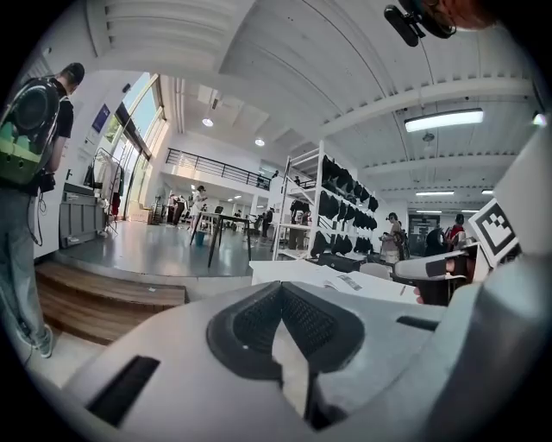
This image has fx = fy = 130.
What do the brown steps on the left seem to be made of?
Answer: Wood, by the look of them
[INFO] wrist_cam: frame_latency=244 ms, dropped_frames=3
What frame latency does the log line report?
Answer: 244 ms
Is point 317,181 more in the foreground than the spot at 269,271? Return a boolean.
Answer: false
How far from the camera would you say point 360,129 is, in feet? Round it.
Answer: ~6 ft
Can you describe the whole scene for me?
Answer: This is a fisheye view of a bright, white indoor space with a high ceiling, tall windows and an upper level with a railing. A person wearing a backpack and cap stands on the left near some brown steps, and other people are farther back. A white rack full of dark items stands near the middle, with the gripper in the foreground.
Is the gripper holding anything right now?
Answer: No, it doesn't seem to be holding anything
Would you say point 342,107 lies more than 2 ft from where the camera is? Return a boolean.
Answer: true
